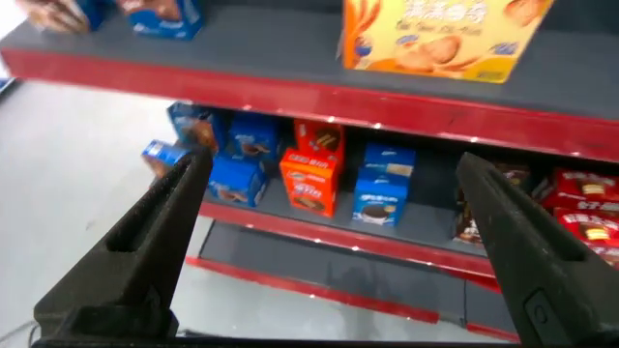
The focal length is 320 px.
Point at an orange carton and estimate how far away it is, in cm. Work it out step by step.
Position in the image: (308, 170)
Opposite edges: (282, 175), (336, 189)
Apparent size = sqrt((336 - 282)**2 + (189 - 175)**2) = 56 px
Physical size ~ 10.9 cm
Depth = focal length * physical size / apparent size = 320 * 10.9 / 56 = 62.3 cm
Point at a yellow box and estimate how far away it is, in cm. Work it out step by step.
Position in the image: (456, 39)
Opposite edges: (344, 41), (528, 41)
Apparent size = 528 - 344 = 184 px
Physical size ~ 17.0 cm
Depth = focal length * physical size / apparent size = 320 * 17.0 / 184 = 29.6 cm
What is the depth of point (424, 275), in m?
1.056
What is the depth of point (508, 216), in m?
0.091
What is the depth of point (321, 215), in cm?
72.9
